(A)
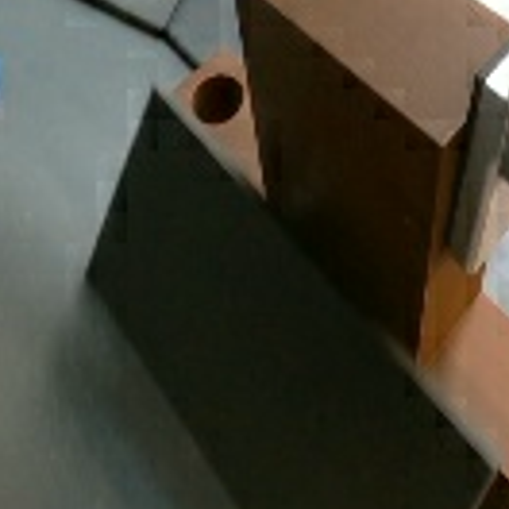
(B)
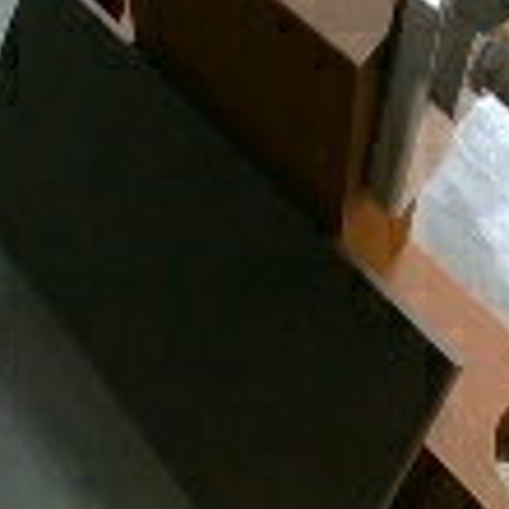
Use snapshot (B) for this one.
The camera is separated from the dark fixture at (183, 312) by 148 millimeters.
